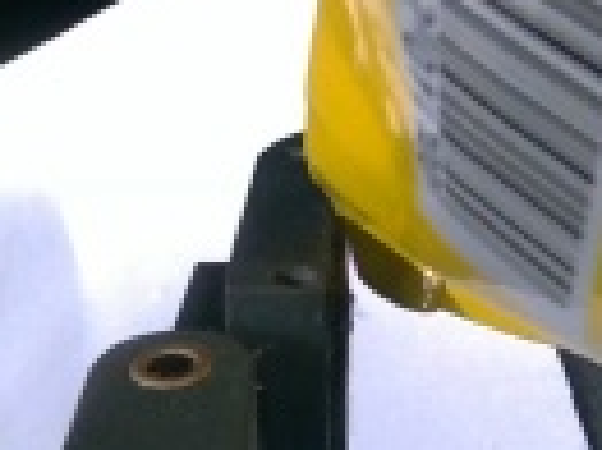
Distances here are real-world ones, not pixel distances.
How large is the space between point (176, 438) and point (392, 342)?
18.0 cm

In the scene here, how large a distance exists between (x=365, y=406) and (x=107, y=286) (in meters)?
0.092

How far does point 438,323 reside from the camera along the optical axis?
0.243 meters

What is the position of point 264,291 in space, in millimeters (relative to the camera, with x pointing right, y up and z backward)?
(-3, -5, -84)

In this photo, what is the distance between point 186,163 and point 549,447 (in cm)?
14.7

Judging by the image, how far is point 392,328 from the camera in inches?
9.71

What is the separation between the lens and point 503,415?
0.728 ft

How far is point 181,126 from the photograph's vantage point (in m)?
0.324

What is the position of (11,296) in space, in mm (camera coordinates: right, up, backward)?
(-84, -20, -302)

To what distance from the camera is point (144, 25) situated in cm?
36.7

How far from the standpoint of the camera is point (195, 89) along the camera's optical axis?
1.091 feet

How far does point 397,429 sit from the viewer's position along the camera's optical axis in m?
0.230

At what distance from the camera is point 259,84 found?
12.72 inches

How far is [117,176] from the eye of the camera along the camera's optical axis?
0.319m

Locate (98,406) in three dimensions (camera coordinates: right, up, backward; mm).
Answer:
(-14, -12, -71)

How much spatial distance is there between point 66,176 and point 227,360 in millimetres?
264
